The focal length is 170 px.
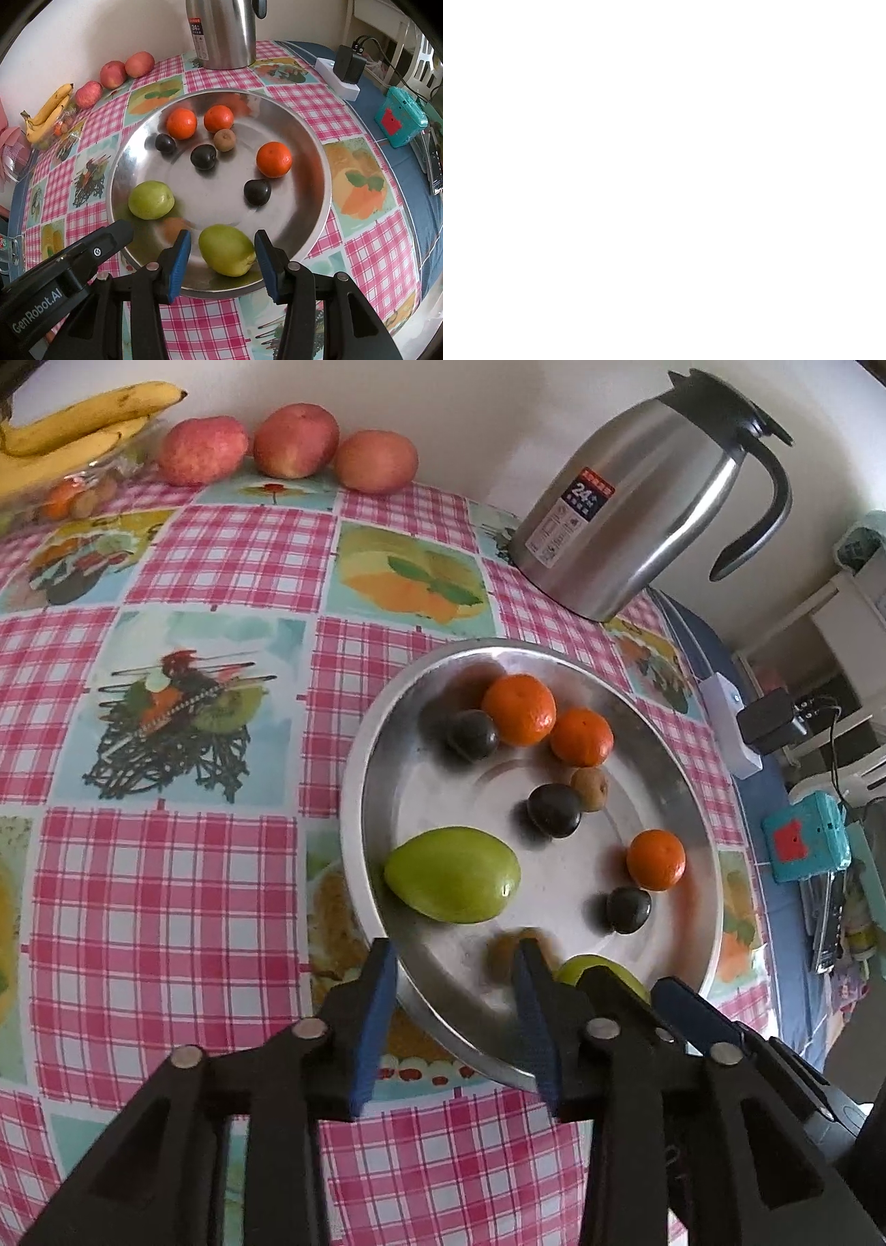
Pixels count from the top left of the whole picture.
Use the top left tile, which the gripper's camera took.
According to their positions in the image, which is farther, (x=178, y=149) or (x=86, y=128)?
(x=86, y=128)

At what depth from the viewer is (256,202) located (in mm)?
155

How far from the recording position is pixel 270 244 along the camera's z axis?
0.318 ft

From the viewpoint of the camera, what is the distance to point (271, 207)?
0.16 m

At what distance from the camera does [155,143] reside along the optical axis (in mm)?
196

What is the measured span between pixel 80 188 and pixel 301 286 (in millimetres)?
309

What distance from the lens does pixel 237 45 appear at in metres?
0.24

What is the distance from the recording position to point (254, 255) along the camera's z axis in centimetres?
12.0

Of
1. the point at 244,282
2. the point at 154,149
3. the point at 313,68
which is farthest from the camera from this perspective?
the point at 313,68

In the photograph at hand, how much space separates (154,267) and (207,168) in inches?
4.78

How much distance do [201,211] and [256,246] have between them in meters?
0.08

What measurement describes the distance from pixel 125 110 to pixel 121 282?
0.30 meters

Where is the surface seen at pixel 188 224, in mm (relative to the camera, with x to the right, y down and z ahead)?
(-34, 45, 167)

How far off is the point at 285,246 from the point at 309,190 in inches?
2.35

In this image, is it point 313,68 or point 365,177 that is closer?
point 365,177

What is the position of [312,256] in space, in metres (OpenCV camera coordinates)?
(0.089, 0.073, 0.137)

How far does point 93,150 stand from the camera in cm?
24.0

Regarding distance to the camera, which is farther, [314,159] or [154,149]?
[154,149]

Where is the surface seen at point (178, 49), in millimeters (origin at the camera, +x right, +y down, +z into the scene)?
(-114, -350, 345)

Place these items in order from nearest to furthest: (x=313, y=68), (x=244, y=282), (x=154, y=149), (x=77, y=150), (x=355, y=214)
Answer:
1. (x=244, y=282)
2. (x=355, y=214)
3. (x=154, y=149)
4. (x=77, y=150)
5. (x=313, y=68)

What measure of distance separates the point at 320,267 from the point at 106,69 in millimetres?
549

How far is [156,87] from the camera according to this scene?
282 mm

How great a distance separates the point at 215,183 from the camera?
18.4cm
